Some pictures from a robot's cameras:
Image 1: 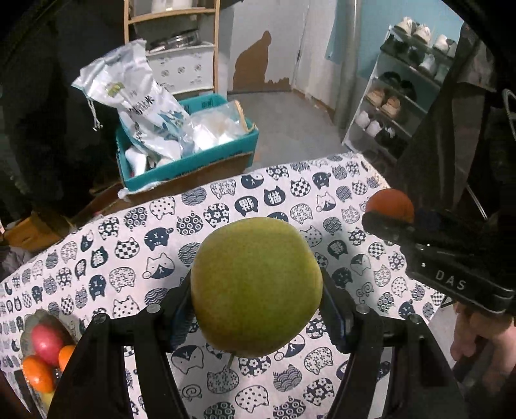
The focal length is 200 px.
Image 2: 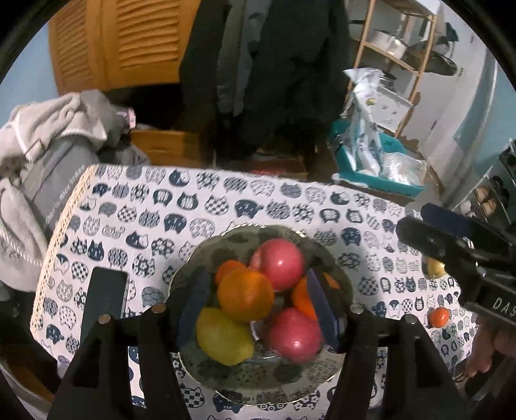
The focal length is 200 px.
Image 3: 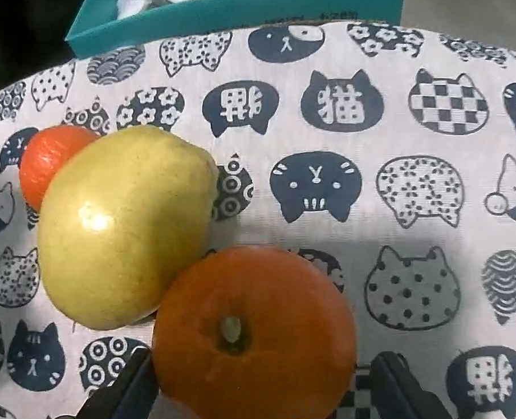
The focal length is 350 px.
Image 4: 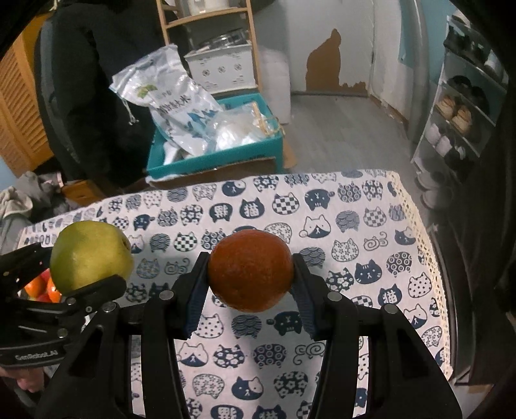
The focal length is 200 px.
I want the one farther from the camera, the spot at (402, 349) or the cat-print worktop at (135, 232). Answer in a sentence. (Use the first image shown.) Measured from the camera, the farther of the spot at (402, 349) and the cat-print worktop at (135, 232) is the cat-print worktop at (135, 232).
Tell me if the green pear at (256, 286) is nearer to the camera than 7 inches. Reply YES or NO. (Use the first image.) YES
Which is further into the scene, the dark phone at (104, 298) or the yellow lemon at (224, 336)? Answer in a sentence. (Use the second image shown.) Of the dark phone at (104, 298) and the yellow lemon at (224, 336), the one farther from the camera is the dark phone.
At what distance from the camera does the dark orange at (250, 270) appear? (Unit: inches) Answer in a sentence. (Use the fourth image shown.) From where the picture was taken, the dark orange at (250, 270) is about 3.6 inches away.
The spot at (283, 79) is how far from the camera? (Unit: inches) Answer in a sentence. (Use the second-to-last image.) From the look of it, the spot at (283, 79) is 6.8 inches from the camera.
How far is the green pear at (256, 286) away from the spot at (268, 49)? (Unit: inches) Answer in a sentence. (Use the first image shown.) Taking depth into account, the green pear at (256, 286) and the spot at (268, 49) are 68.7 inches apart.
